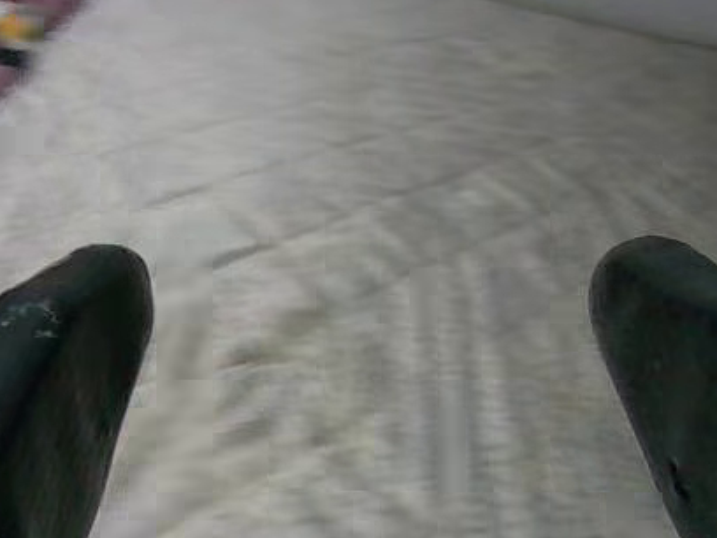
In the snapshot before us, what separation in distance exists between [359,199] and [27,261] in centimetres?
32.1

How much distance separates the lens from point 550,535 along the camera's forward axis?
496 mm

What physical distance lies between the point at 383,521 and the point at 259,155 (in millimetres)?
415

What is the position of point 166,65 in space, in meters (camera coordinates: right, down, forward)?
(-0.233, -0.245, 0.844)

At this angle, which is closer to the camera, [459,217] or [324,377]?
[324,377]

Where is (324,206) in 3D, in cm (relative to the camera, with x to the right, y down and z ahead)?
(-3.5, -6.2, 71.1)

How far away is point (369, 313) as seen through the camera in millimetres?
614

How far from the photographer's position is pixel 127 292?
93 millimetres

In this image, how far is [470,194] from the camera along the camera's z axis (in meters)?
0.79

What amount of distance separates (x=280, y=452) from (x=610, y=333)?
1.383ft

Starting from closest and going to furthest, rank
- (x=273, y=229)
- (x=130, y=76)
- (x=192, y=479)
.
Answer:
(x=192, y=479), (x=273, y=229), (x=130, y=76)

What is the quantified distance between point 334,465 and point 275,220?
263mm

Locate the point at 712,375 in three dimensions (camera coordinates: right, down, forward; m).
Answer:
(0.036, 0.011, 0.075)

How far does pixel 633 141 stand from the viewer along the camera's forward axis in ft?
3.15

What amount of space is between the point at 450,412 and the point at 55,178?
0.42 meters

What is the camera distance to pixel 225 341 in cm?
55.7

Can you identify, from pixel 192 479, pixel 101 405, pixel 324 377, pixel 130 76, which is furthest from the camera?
pixel 130 76

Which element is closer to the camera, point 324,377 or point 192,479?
point 192,479

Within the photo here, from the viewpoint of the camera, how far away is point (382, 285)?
644mm

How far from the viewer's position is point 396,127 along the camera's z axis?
85.6cm

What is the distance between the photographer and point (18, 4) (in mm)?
803

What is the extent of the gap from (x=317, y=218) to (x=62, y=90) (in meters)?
0.33

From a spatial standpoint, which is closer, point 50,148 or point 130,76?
point 50,148
